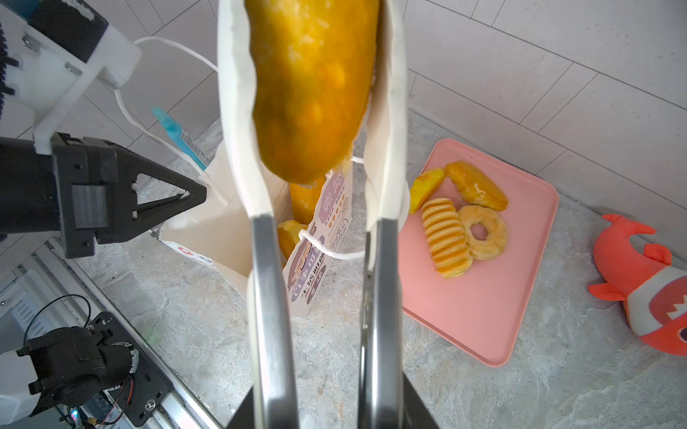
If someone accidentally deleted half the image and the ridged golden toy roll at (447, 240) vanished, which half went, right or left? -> Right.
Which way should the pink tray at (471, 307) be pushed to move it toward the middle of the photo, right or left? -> Left.
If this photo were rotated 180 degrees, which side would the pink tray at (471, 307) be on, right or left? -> Left.
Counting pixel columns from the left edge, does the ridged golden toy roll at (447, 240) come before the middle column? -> No.
